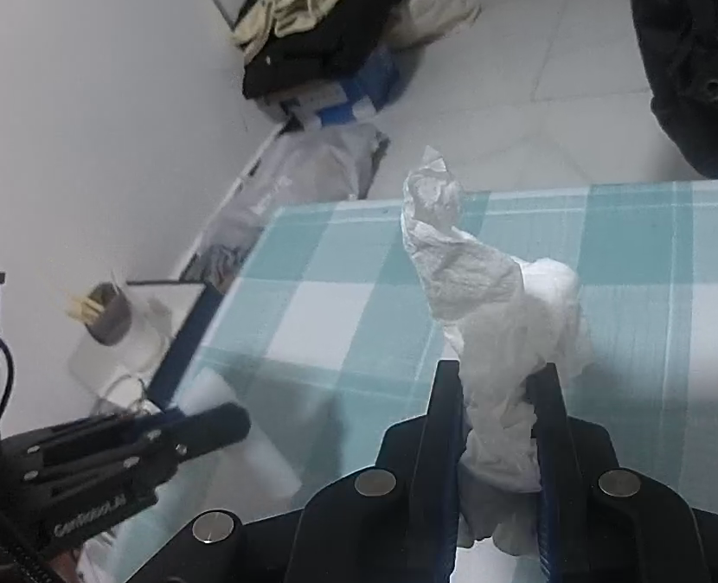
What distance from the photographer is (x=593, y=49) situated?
1177 millimetres

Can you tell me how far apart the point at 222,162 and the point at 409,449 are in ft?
4.623

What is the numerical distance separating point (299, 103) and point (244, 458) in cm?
133.4

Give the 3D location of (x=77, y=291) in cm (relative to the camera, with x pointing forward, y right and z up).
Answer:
(109.9, -65.2, -1.4)

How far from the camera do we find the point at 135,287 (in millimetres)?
1144

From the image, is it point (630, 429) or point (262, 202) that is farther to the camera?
point (262, 202)

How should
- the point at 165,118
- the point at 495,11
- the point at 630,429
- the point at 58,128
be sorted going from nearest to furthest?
the point at 630,429 → the point at 58,128 → the point at 165,118 → the point at 495,11

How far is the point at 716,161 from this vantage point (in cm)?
40.1

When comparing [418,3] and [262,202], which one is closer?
[262,202]

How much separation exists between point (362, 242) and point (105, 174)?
0.956m

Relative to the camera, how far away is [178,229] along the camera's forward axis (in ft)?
4.278

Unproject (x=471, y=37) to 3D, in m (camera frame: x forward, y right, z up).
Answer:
(1.509, 0.326, 0.795)

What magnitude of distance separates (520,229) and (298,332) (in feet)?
0.593

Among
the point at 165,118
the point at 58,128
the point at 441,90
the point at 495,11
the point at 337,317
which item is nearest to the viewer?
the point at 337,317

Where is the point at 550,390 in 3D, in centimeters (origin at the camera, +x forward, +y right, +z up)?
(10.7, 4.0, -2.2)

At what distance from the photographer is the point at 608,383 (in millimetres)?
256

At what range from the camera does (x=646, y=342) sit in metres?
0.254

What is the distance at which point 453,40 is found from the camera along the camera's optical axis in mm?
1551

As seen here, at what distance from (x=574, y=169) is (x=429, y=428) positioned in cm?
99.0

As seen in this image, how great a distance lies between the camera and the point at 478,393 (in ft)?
0.379

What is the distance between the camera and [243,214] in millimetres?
1174

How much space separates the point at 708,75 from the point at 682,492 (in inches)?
12.76

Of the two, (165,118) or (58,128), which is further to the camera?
(165,118)
